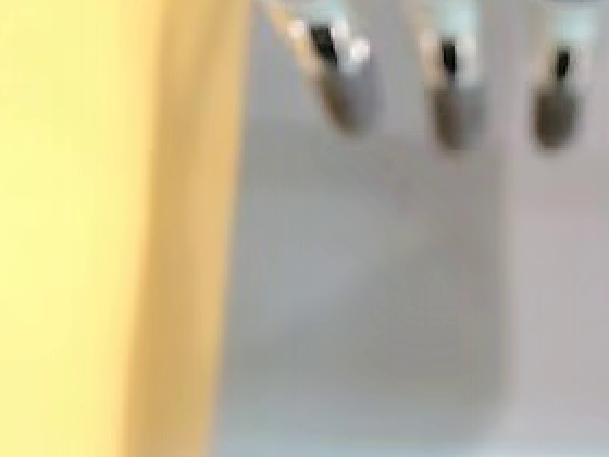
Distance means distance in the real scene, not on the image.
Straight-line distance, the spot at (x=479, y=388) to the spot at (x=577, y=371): seventy-six millimetres.
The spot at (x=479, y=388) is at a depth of four hundred sixty-nine millimetres.
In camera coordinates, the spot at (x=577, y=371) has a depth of four hundred fifty-six millimetres.
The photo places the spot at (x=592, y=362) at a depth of four hundred fifty-five millimetres.
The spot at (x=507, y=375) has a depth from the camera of four hundred sixty-six millimetres.
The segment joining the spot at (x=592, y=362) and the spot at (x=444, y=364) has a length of one hundred thirteen millimetres.
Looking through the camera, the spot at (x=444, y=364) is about four hundred seventy-five millimetres away.
